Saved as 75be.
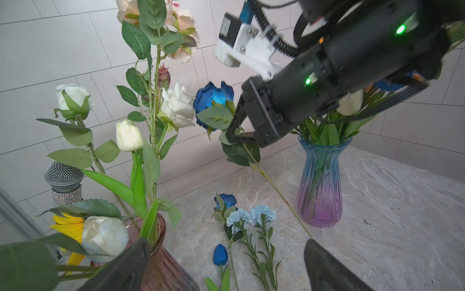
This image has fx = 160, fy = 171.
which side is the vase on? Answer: right
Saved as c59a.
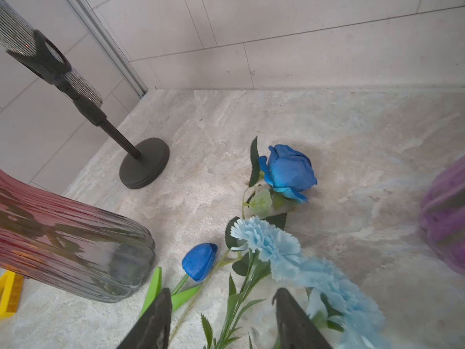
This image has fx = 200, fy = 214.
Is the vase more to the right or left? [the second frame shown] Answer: left
